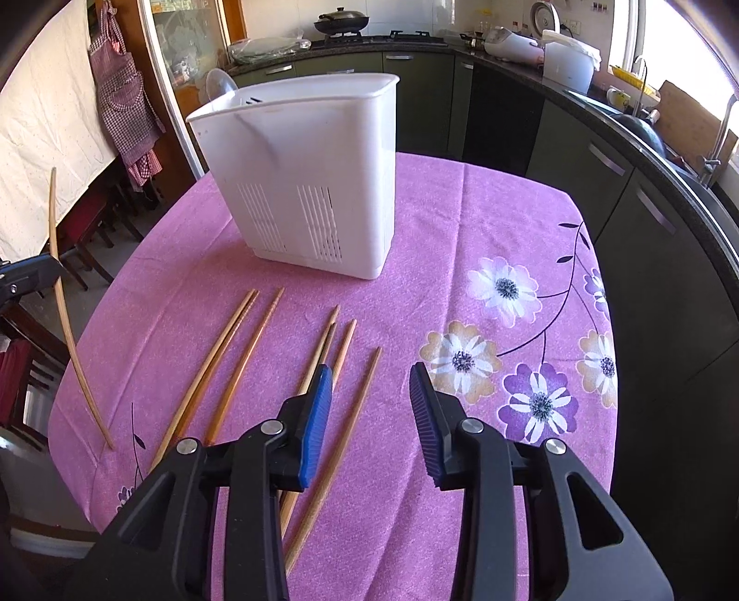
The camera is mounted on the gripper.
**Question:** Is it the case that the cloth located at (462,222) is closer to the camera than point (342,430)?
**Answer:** no

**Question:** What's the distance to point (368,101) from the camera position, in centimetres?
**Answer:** 11.3 cm

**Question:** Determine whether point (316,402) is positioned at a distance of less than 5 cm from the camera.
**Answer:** no

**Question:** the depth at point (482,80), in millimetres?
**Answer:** 877 mm

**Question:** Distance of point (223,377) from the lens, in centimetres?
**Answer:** 20.1 cm

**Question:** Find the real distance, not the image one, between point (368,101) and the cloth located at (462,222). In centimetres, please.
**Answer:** 19.4 cm

